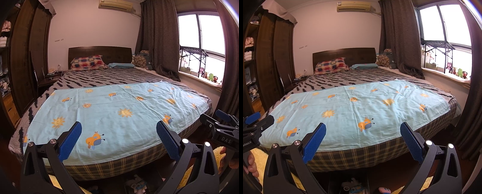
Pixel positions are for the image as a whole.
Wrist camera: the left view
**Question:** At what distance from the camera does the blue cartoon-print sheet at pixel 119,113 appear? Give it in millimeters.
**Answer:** 382mm

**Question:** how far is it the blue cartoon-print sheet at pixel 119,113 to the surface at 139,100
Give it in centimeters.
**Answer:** 16.8cm

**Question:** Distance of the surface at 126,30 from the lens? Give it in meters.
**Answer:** 1.845m

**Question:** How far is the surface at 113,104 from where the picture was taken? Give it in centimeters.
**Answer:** 45.1cm

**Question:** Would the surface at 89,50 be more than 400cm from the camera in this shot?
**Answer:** no

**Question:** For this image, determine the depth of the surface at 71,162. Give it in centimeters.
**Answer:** 18.2cm

